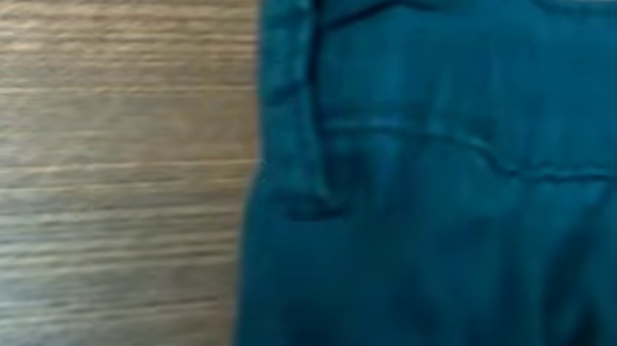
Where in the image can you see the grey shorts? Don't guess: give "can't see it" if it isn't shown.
can't see it

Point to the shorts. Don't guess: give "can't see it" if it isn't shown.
(495, 240)

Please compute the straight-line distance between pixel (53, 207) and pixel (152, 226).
18 mm

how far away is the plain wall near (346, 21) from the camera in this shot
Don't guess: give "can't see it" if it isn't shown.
can't see it

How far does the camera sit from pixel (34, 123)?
115 mm

